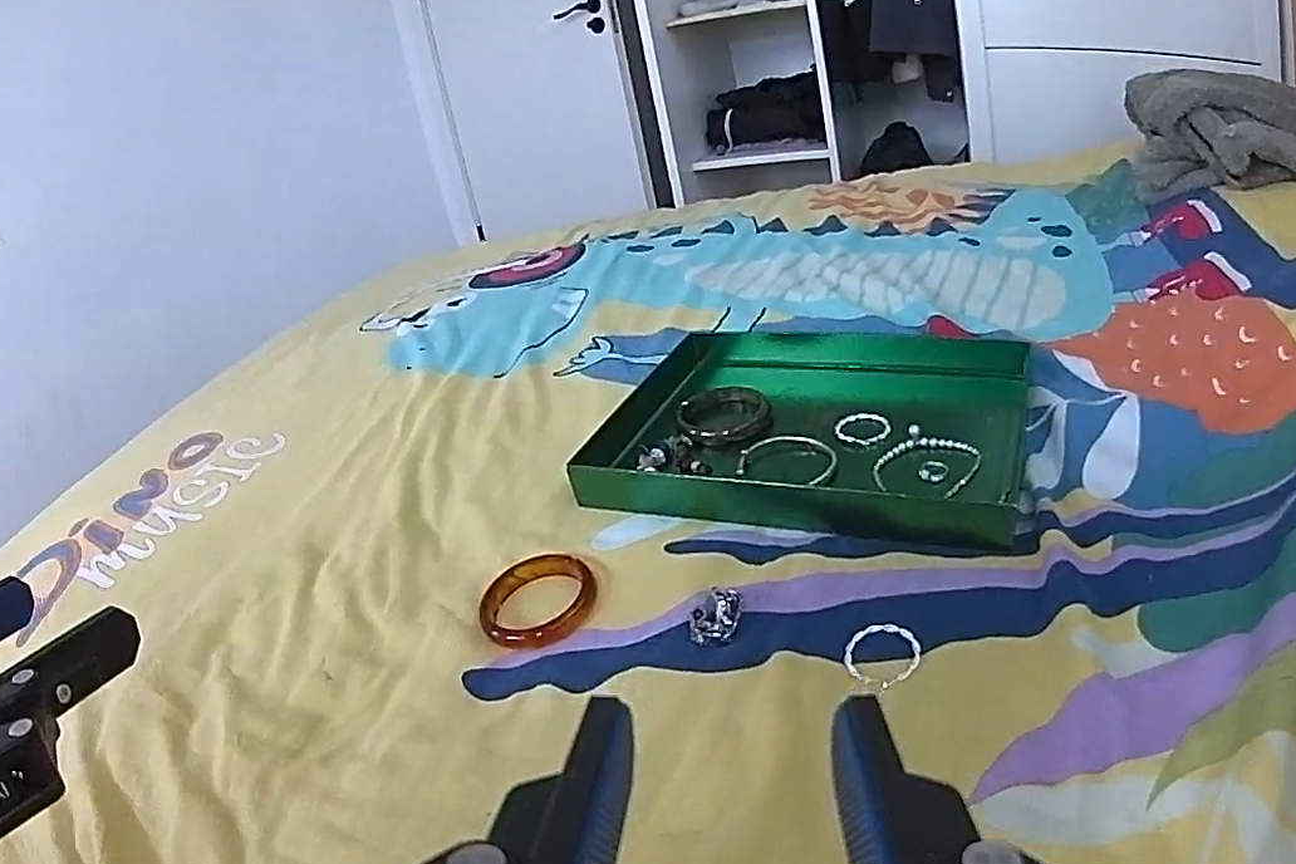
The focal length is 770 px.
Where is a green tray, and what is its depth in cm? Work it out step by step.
Pixel: (963, 388)
Edges: (612, 415), (1023, 446)
Size in the image = sqrt((1023 - 612)^2 + (446 - 415)^2) = 412 px
Actual size ≈ 30.5 cm
Distance = focal length * actual size / size in the image = 770 * 30.5 / 412 = 57.0 cm
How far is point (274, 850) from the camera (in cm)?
32.7
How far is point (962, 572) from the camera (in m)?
0.416
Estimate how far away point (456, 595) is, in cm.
48.4
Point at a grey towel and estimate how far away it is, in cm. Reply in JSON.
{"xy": [1207, 127], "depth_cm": 69.4}
